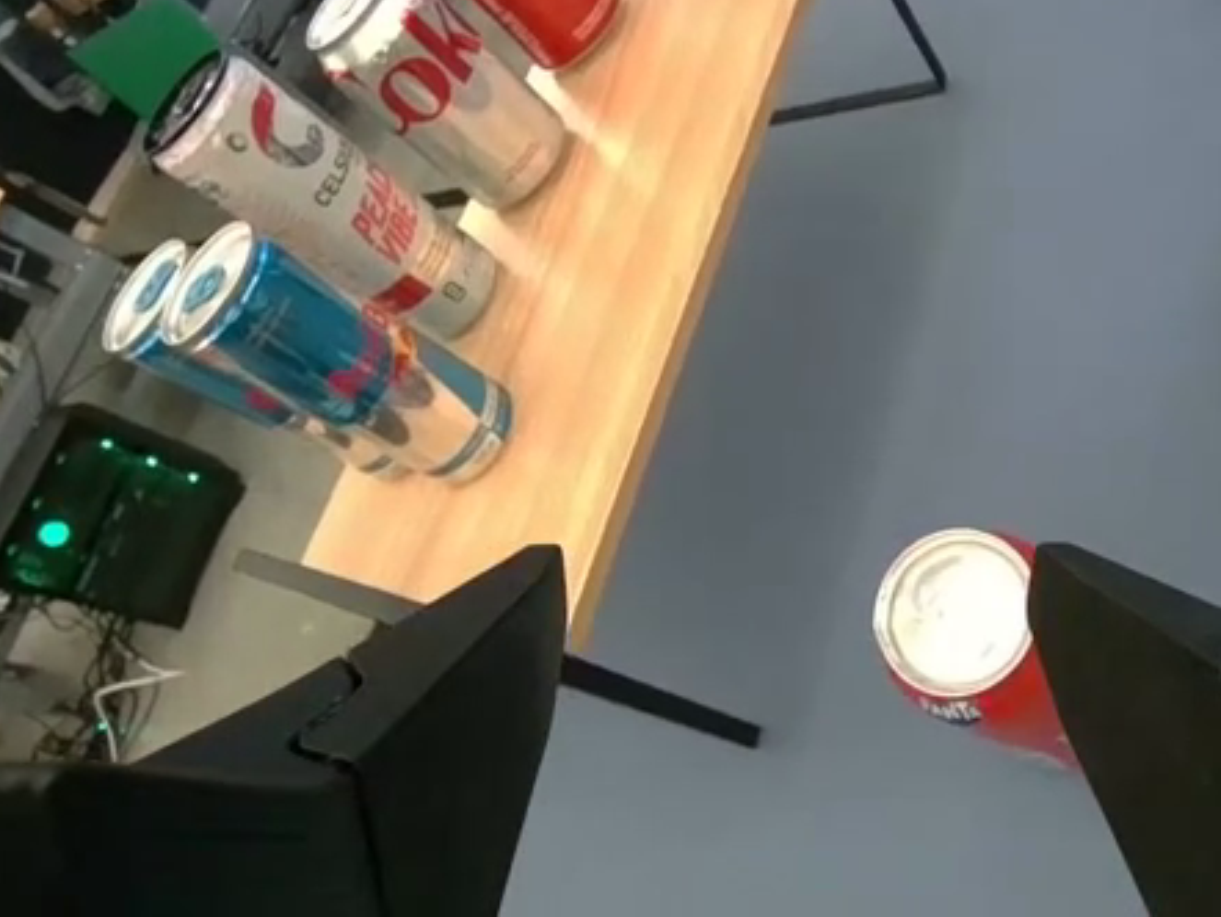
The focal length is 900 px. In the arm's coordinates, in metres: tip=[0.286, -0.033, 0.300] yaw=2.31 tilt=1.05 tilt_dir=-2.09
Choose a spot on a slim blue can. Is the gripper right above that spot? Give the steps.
Slim blue can: pixel (258, 319)
Spot straight below the gripper: (1130, 892)
Gap right in the picture ≈ -0.190 m
Gap up in the picture ≈ 0.145 m
Picture right, in the arm's axes = (cos(yaw), sin(yaw)) = (cos(2.31), sin(2.31)) = (-0.674, 0.739)
Picture up, in the arm's axes = (-sin(yaw), cos(yaw)) = (-0.739, -0.674)
Move = gap right * picture right + gap up * picture up = -0.190 * (-0.674, 0.739) + 0.145 * (-0.739, -0.674) = (0.021, -0.238) m
New position = tip + move = (0.286, -0.033) + (0.021, -0.238) = (0.307, -0.271) m
Distance to move = sqrt(0.021^2 + (-0.238)^2) = 0.239 m
Lined up (within 0.02 m)? 0.239 >= 0.02, so no
